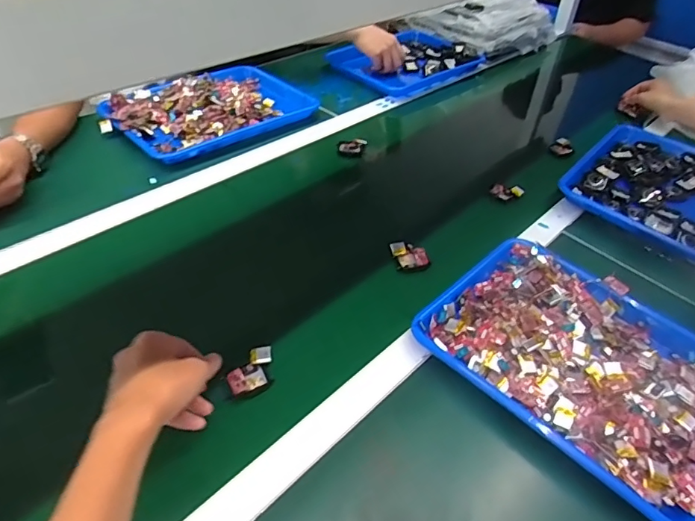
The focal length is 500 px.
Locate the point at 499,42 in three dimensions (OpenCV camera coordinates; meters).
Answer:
(0.367, -0.525, 1.176)

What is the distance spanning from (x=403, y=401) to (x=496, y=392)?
94mm

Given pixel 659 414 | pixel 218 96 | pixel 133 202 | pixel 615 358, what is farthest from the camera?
pixel 218 96

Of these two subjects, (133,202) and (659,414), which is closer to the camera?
(659,414)

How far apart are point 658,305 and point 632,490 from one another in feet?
1.141

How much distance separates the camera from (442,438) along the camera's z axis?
489 mm

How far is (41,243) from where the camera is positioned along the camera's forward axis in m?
0.718

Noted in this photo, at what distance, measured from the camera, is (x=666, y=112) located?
38.20 inches

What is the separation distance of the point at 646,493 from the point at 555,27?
130.7cm

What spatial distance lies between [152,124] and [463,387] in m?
0.685

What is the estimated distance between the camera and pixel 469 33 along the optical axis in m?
1.187

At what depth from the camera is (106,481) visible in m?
0.314

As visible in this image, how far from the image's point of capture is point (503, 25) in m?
1.222

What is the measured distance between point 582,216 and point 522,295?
236 millimetres

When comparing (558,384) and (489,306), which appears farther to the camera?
(489,306)

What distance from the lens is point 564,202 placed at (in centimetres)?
76.1

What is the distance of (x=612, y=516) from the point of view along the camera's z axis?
0.434 m

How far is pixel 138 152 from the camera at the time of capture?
0.826 metres

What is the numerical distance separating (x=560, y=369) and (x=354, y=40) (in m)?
0.826

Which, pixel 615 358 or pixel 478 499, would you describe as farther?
pixel 615 358

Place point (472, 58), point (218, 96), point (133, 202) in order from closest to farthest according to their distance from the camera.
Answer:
point (133, 202), point (218, 96), point (472, 58)

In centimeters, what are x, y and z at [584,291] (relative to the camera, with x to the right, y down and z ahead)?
(29.5, 3.9, 59.7)

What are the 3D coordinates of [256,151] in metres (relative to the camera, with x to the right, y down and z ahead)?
(-0.152, -0.183, 0.859)
